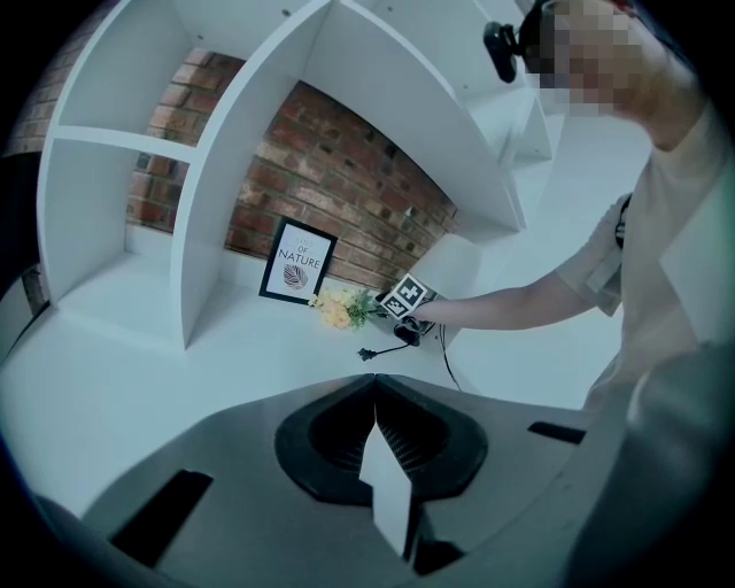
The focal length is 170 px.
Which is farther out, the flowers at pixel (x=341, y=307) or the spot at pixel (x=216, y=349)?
I think the flowers at pixel (x=341, y=307).

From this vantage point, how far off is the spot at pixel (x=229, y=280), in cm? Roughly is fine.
About 36 cm from the camera.

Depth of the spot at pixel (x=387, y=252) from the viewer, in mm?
About 626 mm from the camera.

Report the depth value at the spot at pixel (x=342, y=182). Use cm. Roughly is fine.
Looks like 43 cm.

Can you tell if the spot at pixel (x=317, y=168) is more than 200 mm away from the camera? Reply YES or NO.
YES

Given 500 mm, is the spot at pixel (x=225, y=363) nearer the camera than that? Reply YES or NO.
YES

